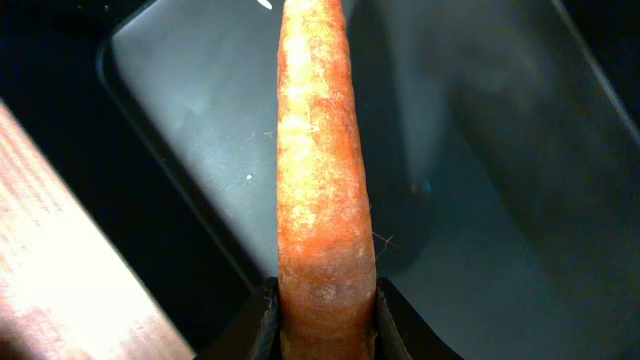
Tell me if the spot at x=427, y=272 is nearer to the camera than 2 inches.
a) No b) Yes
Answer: a) No
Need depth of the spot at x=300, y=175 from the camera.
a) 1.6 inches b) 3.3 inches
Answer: b) 3.3 inches
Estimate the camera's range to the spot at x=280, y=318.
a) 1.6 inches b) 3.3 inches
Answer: b) 3.3 inches
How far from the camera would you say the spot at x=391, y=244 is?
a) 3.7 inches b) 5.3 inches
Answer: b) 5.3 inches
